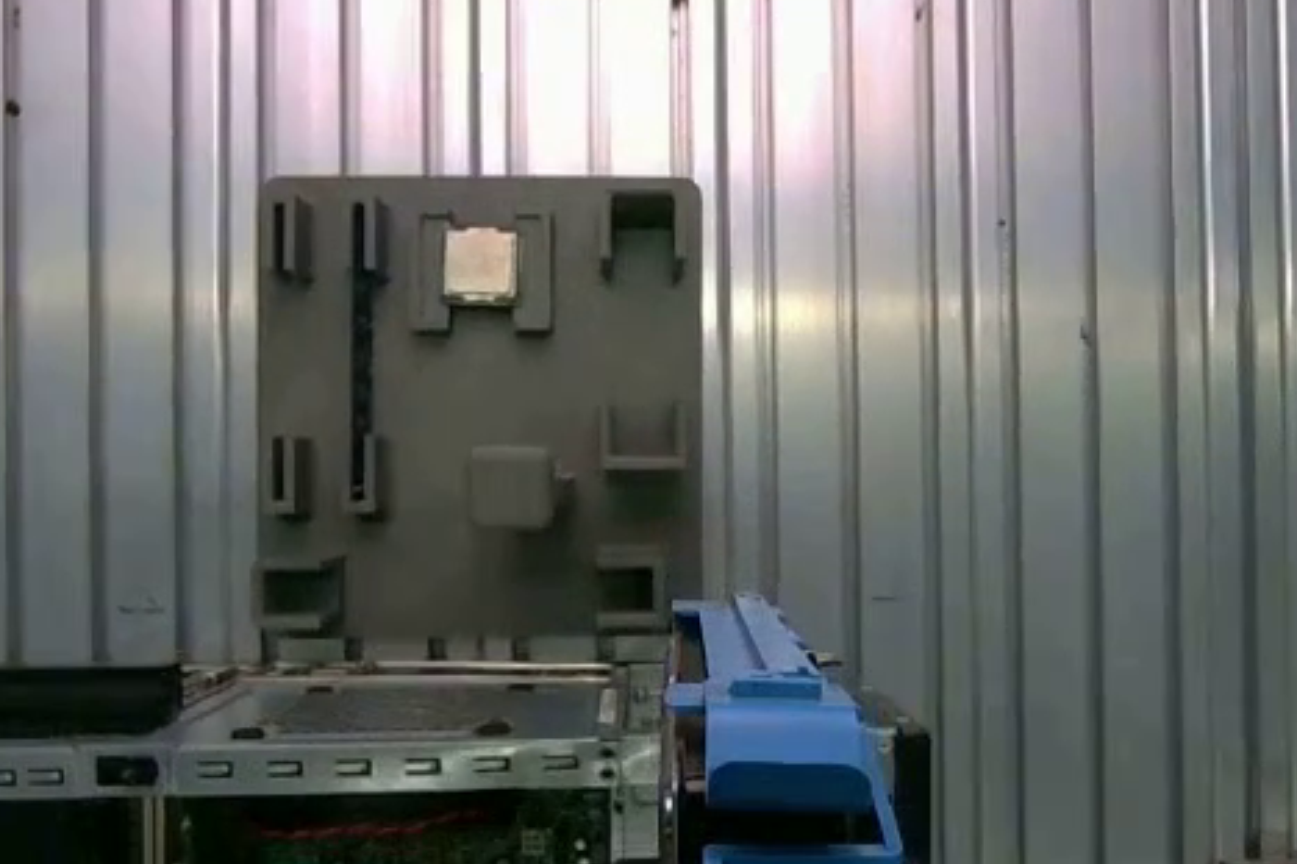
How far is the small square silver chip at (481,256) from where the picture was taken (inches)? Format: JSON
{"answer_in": 20.1}
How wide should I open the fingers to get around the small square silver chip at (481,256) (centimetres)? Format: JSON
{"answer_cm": 3.2}
